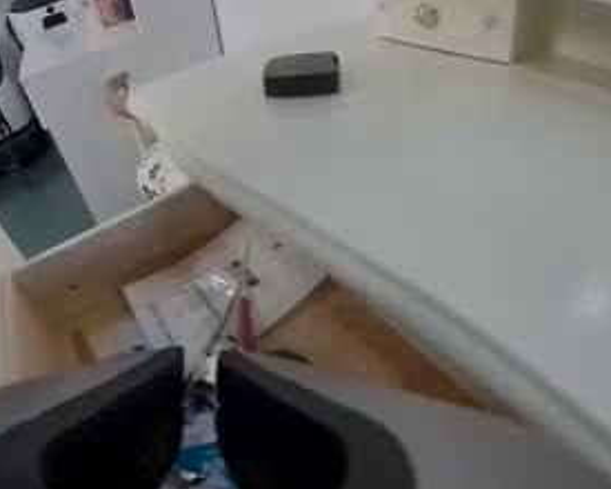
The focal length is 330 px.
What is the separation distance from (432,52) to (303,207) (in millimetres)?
289

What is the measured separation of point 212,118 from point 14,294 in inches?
8.89

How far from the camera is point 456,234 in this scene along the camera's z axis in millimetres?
158

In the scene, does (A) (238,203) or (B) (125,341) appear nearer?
(A) (238,203)

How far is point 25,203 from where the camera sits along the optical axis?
1431 mm

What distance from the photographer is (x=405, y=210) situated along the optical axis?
6.72 inches

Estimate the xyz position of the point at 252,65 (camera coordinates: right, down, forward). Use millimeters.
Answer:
(-53, -204, 347)

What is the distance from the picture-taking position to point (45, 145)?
1.769m

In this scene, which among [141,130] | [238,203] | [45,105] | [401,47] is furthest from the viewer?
[141,130]

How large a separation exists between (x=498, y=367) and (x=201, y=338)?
0.212 meters

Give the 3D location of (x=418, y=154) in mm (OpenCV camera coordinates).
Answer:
(70, -52, 203)

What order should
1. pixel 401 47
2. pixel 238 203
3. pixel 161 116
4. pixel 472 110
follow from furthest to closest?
pixel 401 47 → pixel 161 116 → pixel 472 110 → pixel 238 203

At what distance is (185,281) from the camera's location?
29.9 cm

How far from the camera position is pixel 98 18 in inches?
39.35

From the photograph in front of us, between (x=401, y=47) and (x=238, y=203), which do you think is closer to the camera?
(x=238, y=203)

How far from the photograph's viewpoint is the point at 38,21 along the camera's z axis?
1.376 m

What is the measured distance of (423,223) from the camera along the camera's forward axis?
0.164 metres

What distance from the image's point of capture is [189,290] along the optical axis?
0.959 feet

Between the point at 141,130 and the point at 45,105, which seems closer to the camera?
the point at 45,105

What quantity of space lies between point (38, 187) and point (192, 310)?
1944mm

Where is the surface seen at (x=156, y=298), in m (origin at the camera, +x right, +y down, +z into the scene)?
(-0.131, 0.052, 0.282)

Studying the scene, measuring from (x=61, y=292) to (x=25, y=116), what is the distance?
2267mm

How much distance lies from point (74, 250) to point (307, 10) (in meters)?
0.642
